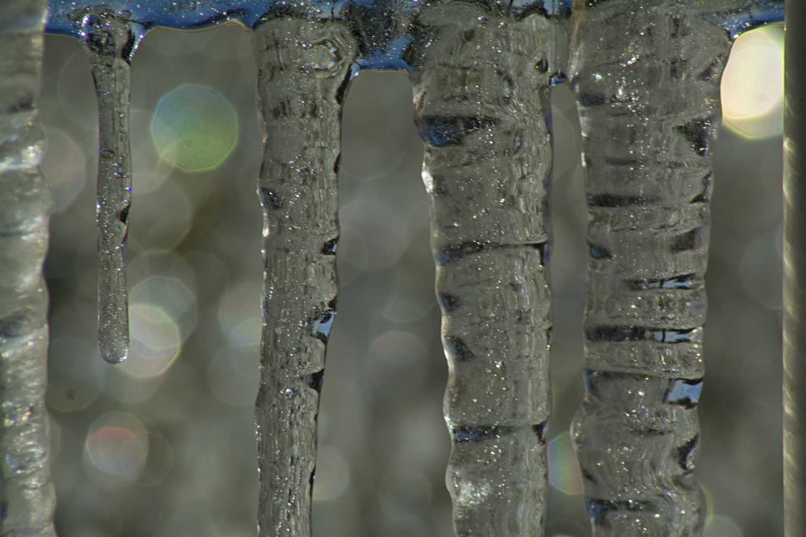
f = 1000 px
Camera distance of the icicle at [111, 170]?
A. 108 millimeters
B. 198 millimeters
B
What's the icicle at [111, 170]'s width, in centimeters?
0.6 centimeters
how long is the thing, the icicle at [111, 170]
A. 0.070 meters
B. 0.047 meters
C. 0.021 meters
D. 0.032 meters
A
